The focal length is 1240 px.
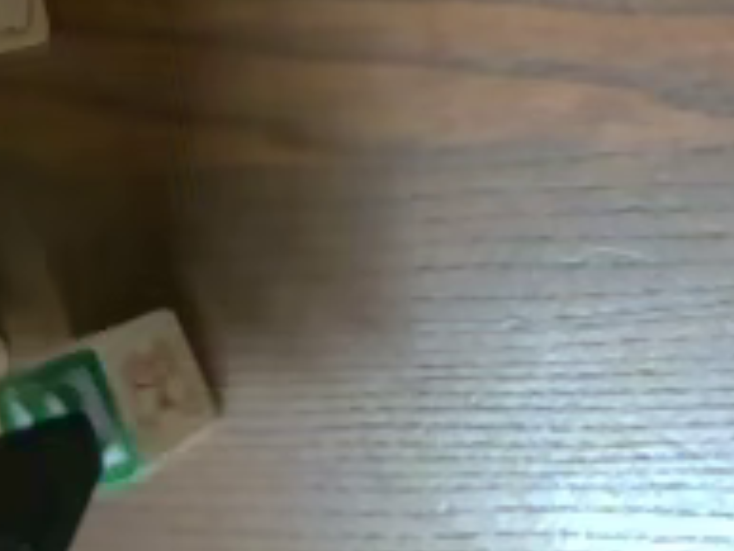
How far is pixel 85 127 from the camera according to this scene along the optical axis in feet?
0.99

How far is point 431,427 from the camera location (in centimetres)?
28.6

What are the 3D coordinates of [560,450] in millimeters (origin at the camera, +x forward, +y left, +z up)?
(275, -43, -39)

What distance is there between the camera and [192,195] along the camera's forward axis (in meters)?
0.29

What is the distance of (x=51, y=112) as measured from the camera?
0.994 feet

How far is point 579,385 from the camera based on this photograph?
0.883ft

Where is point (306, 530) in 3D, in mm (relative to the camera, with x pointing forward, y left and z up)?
(305, 12, -59)

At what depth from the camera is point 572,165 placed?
25.7 cm

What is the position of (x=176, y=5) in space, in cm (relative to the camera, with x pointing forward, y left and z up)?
(28.4, 4.1, 6.0)

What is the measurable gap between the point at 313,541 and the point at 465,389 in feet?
0.18

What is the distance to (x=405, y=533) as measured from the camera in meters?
0.29

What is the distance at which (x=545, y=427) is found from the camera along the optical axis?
275 mm

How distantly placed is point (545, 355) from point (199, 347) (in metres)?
0.08

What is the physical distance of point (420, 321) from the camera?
280mm
